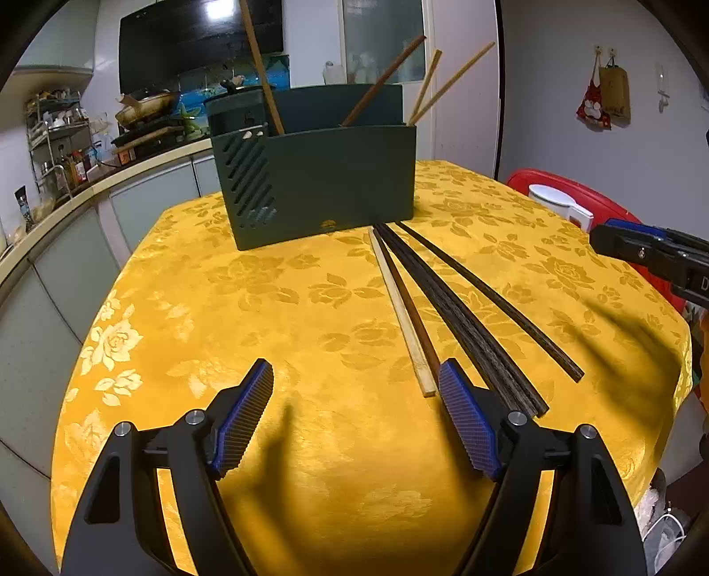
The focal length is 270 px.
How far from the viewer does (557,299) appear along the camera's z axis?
19.2 cm

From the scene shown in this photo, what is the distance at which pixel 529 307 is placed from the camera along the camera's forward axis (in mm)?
187

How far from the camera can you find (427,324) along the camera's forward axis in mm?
181

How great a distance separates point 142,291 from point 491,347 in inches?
12.89

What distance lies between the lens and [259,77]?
6.82 inches

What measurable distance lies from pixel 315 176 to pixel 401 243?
109mm

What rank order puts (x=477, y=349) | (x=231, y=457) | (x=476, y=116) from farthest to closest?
(x=476, y=116) → (x=477, y=349) → (x=231, y=457)

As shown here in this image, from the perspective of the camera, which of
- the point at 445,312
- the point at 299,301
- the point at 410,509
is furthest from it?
the point at 299,301

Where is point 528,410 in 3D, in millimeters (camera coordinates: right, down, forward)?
(95, 63, 117)

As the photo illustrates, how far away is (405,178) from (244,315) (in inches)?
8.55

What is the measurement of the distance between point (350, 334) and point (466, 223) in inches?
8.61

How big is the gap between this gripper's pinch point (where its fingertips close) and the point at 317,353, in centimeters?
4.3

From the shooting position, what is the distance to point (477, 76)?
62.5cm

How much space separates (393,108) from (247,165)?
0.18 metres

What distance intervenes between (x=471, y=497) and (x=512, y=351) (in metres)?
0.10

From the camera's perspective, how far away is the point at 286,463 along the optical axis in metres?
0.11

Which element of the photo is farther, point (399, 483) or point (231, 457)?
point (399, 483)

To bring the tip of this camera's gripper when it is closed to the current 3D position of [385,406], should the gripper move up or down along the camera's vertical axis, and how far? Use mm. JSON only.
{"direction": "down", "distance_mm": 25}

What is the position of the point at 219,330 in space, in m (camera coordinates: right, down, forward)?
(-0.100, 0.027, 0.185)

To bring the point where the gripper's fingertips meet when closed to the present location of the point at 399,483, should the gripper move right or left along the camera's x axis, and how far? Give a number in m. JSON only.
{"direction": "right", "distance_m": 0.021}

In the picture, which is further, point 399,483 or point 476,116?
point 476,116

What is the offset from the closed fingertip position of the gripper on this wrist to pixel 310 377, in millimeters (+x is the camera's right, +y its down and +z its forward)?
(-25, 14, 23)

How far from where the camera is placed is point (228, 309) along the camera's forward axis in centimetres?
20.3

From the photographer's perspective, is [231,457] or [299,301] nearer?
[231,457]

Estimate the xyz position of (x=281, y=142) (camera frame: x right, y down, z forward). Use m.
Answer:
(-0.067, -0.141, 0.220)

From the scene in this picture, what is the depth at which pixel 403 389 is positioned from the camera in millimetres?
144

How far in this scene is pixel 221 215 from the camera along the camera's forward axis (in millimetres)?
372
